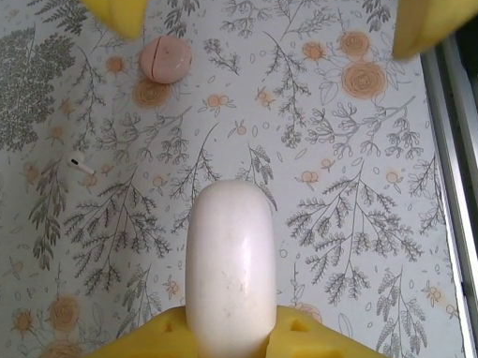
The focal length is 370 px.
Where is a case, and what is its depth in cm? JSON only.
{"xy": [231, 271], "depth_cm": 7.6}
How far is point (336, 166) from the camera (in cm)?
31.3
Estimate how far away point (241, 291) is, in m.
0.075
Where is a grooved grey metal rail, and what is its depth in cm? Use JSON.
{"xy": [474, 205], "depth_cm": 29.2}
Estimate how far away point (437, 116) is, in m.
0.315
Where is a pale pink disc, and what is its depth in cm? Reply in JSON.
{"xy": [165, 60], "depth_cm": 34.9}
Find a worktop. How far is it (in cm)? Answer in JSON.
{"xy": [362, 205], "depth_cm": 29.9}
